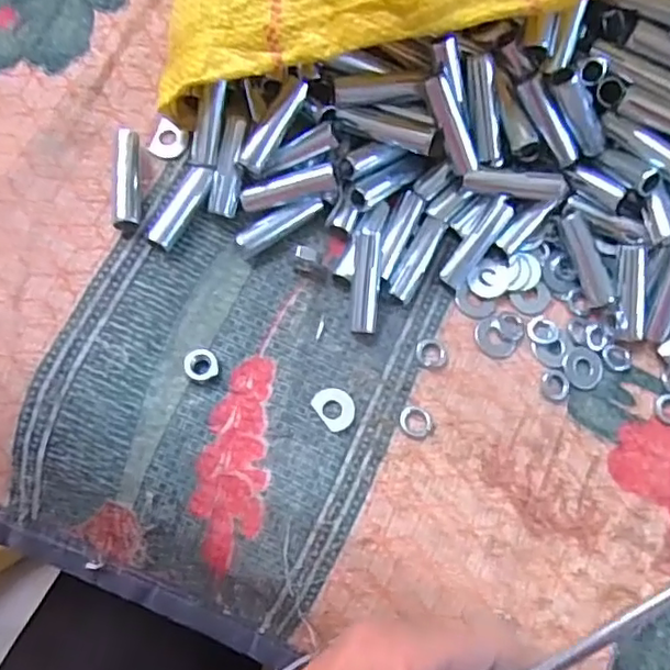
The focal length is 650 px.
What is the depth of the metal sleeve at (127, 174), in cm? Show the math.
Edge pixels: (127, 128), (127, 233)
Real size ≈ 4.4 cm
Size in pixels = 233 − 128 = 105 px
Distance from the camera = focal length × real size ÷ size in pixels = 650 × 4.4 ÷ 105 = 27.2 cm
